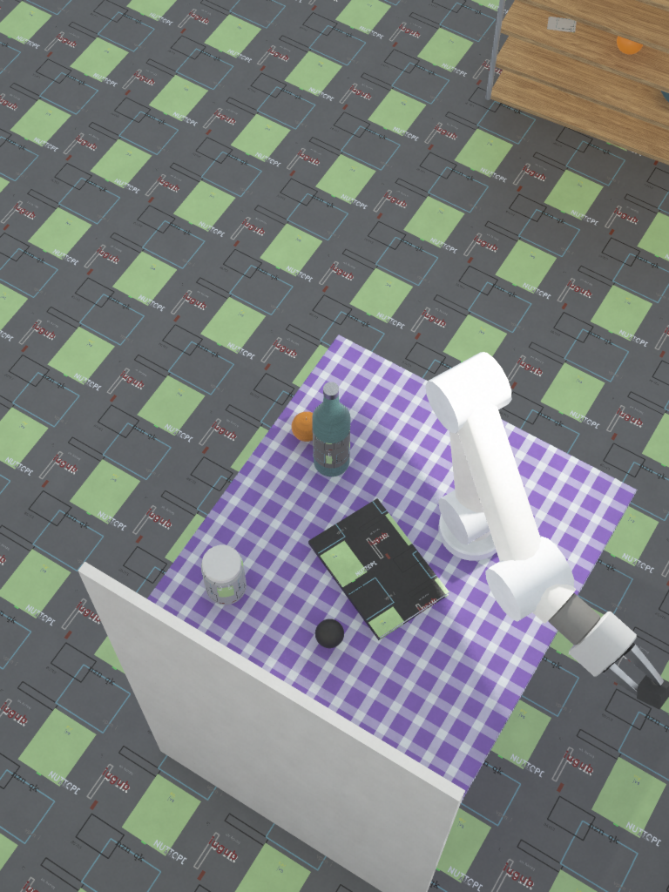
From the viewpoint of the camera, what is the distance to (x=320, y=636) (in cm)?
253.6

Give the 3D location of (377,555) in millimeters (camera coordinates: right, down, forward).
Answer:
(87, 220, 2646)

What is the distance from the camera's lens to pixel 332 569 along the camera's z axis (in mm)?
2632

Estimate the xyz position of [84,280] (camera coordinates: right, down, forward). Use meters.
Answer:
(-0.755, -0.500, 3.986)

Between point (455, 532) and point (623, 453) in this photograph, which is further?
point (623, 453)

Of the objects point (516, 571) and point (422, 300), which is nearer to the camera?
point (516, 571)

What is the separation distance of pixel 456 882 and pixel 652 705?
3.779 ft

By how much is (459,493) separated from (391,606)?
10.67 inches

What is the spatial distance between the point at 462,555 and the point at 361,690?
0.342 m

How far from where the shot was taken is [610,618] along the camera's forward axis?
221.0 cm

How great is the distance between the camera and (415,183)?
415.7 cm

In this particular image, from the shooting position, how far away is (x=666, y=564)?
139.94 inches

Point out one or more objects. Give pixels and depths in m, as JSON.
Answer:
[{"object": "book", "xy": [378, 569], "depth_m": 2.632}, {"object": "block", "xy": [652, 692], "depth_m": 2.212}]

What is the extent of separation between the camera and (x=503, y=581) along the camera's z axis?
222.8 cm

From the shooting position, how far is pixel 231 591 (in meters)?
2.555

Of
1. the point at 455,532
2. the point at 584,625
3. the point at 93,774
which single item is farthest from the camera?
the point at 93,774

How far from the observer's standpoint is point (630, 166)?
13.735 ft

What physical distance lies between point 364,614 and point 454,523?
25.1 cm
